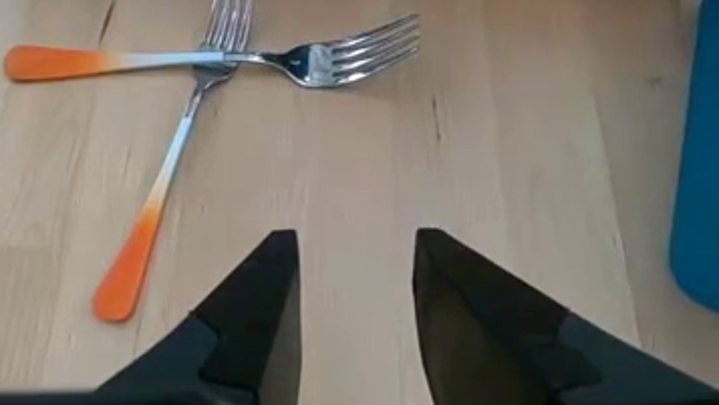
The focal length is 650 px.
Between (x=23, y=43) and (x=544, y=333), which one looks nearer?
(x=544, y=333)

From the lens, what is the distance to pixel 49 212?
27.7 cm

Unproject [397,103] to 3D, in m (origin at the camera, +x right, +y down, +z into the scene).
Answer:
(0.017, -0.046, 0.308)

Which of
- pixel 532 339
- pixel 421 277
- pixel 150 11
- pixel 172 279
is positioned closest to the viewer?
pixel 532 339

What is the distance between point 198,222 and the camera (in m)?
0.279

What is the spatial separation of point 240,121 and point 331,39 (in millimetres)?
63

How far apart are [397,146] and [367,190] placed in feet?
0.086

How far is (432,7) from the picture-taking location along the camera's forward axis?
1.090ft

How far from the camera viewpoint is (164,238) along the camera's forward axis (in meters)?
0.275

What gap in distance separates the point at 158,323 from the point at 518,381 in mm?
217

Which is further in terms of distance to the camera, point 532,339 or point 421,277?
point 421,277

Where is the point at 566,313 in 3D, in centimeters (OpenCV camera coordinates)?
(2.4, 1.3, 7.9)

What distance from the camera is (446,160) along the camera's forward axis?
0.977ft

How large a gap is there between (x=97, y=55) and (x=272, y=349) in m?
0.283

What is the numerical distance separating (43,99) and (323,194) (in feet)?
0.472

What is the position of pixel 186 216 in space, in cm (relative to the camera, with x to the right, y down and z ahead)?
(-7.6, 0.6, 28.0)

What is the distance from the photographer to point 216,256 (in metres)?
0.274

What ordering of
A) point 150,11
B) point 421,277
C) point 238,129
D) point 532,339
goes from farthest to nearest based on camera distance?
point 150,11, point 238,129, point 421,277, point 532,339

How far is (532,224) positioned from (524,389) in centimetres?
22.6

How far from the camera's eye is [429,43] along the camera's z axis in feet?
1.060

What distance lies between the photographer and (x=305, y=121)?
0.302 meters

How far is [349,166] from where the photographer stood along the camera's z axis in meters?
0.294

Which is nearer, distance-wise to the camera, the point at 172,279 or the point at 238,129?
the point at 172,279
